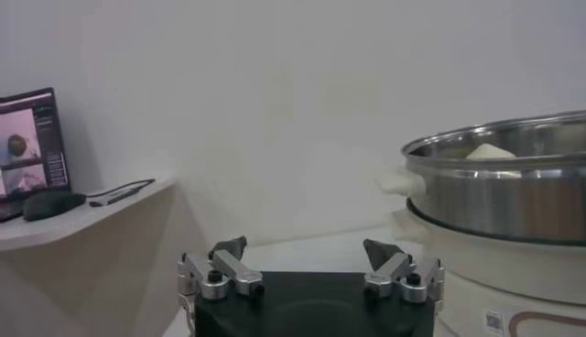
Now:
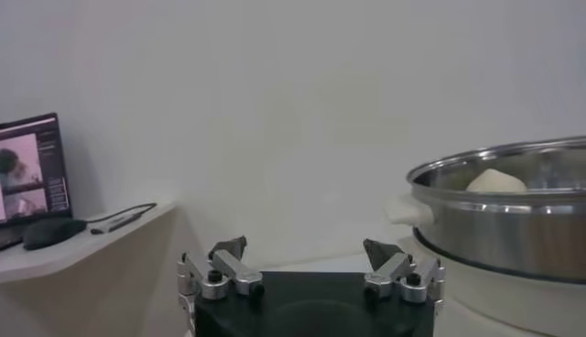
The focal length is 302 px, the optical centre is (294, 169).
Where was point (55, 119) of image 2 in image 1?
[51, 94]
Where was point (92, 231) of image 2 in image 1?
[90, 203]
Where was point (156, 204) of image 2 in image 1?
[154, 180]
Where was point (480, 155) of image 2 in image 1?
[475, 131]
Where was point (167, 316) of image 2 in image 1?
[166, 290]
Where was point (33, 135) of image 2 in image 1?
[30, 111]
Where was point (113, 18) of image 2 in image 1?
out of view
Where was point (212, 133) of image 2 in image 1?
[210, 110]
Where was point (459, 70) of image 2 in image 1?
[460, 48]
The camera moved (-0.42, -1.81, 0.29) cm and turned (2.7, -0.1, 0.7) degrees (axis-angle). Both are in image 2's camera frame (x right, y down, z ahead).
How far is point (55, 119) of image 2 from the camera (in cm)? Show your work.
Match in image 1: (51, 94)
Lens distortion: small
Corrected for the turn = (51, 94) rotated by (-2.7, 0.1, -0.7) degrees = (54, 112)
Disparity in y = 112 - 119 = -7 px, too small to triangulate
Depth by eye ≈ 72.2 cm
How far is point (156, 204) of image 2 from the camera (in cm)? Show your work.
Match in image 1: (154, 180)
Lens distortion: small
Corrected for the turn = (154, 180) rotated by (-2.7, 0.1, -0.7) degrees = (154, 196)
Disparity in y = 196 - 204 = -8 px, too small to triangulate
Depth by eye ≈ 68.9 cm
